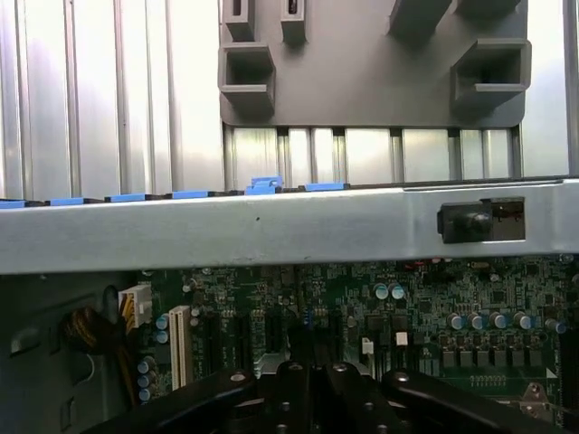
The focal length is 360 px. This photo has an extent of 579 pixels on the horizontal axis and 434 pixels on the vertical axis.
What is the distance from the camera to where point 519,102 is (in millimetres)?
238

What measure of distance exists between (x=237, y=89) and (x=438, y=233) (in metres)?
0.168

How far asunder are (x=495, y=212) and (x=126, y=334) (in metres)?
0.196

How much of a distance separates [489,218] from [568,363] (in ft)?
0.682

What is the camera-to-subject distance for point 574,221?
0.080 meters

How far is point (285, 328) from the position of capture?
9.24 inches

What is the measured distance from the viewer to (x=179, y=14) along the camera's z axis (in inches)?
10.33

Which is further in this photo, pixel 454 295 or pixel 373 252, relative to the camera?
pixel 454 295

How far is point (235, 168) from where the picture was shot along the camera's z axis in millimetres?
258

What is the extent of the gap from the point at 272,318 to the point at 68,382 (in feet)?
0.389

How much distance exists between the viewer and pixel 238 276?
0.781 ft

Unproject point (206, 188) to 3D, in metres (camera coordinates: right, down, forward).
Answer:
(-0.060, -0.024, 0.259)

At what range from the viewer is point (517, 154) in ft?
0.797

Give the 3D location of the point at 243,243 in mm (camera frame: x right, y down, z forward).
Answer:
(-11, 5, 85)

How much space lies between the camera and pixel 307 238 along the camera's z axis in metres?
0.084

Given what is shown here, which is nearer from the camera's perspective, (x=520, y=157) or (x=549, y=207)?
(x=549, y=207)

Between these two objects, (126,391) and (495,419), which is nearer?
(495,419)

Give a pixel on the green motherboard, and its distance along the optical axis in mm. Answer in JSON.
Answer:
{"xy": [433, 299], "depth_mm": 227}
